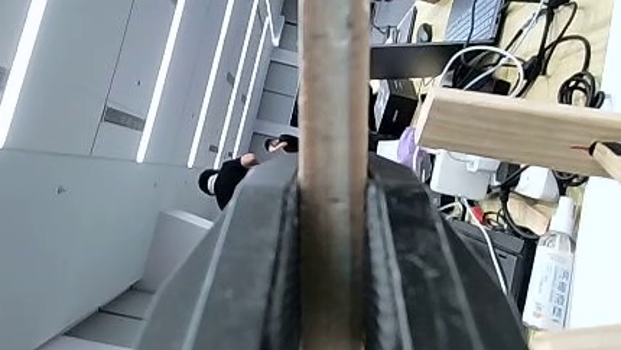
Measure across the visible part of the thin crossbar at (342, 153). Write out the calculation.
Actual size ≈ 1.2 cm
Edge pixels: (299, 153), (367, 153)
Apparent size = 367 - 299 = 68 px
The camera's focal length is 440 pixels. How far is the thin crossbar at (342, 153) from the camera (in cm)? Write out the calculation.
Distance = focal length × actual size / apparent size = 440 × 1.2 / 68 = 7.8 cm
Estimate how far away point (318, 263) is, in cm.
7.8
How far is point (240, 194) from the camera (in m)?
0.077
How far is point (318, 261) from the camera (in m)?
0.078
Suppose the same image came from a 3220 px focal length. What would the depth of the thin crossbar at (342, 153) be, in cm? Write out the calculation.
Distance = focal length × actual size / apparent size = 3220 × 1.2 / 68 = 56.8 cm
